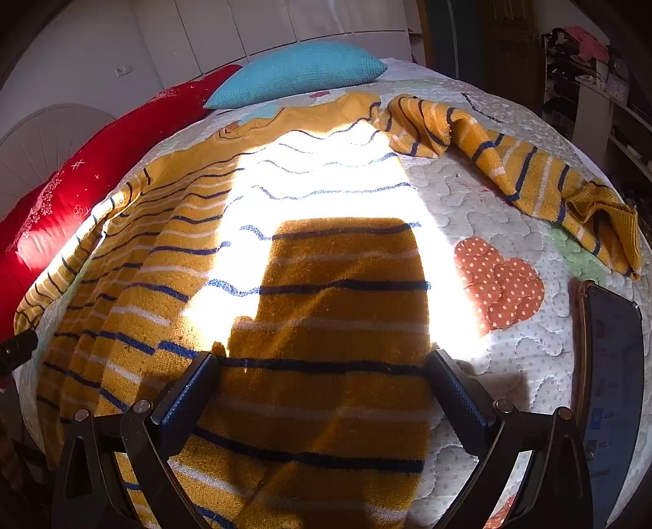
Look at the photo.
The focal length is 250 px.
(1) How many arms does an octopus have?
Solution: Eight arms
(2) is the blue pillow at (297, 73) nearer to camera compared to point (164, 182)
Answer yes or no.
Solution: No
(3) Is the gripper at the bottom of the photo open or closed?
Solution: The gripper is open.
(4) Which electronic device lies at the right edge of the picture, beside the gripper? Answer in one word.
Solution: Phone
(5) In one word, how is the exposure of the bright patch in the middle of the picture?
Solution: Overexposed
